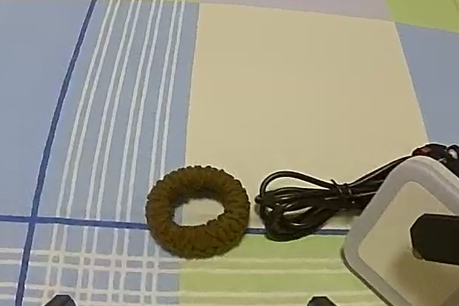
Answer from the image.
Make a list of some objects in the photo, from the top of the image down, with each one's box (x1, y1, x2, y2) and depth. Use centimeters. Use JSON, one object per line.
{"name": "black coiled cable", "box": [254, 156, 410, 241], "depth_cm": 25.3}
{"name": "brown hair tie", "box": [146, 166, 250, 259], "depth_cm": 23.2}

